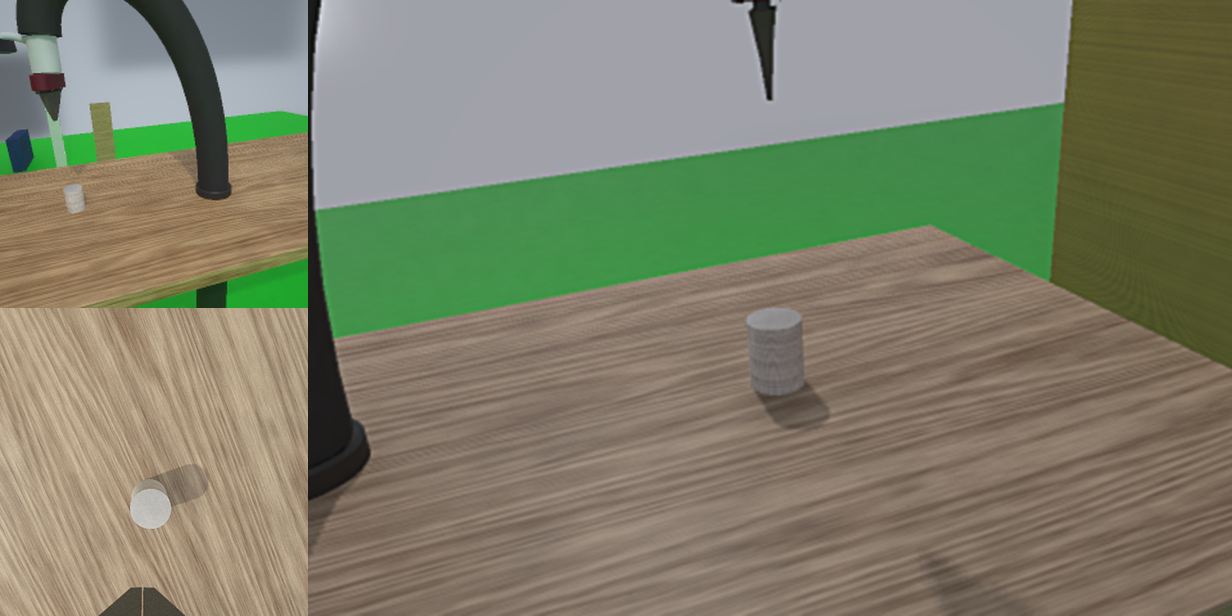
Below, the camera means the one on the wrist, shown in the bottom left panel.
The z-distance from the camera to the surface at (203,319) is 0.338 m.
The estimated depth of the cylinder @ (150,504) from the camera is 0.306 m.
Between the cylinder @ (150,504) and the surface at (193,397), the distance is 0.136 m.
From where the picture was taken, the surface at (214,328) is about 0.340 m away.
